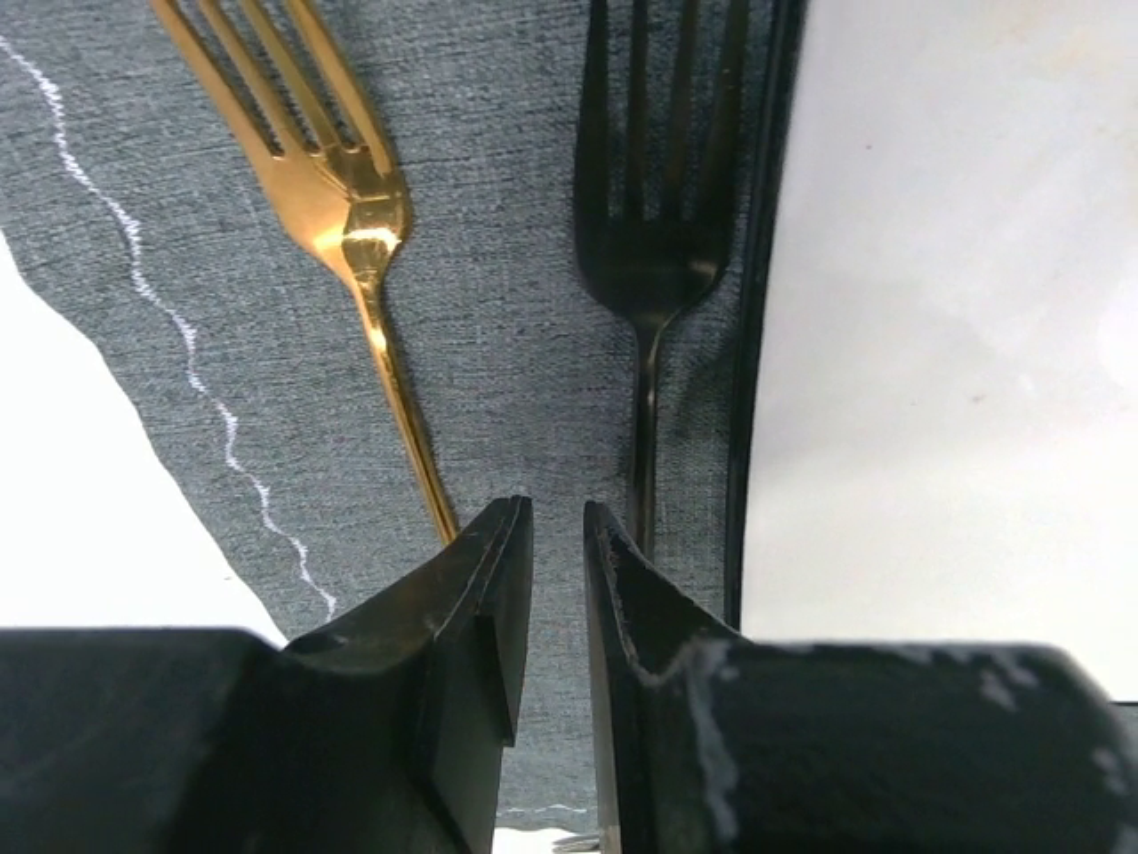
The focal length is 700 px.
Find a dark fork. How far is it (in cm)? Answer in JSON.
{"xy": [646, 267], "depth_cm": 12.3}
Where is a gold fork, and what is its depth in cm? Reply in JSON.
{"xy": [338, 191], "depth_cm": 11.6}
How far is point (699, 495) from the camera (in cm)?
16.0
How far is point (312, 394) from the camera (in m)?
0.148
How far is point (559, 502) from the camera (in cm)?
16.6
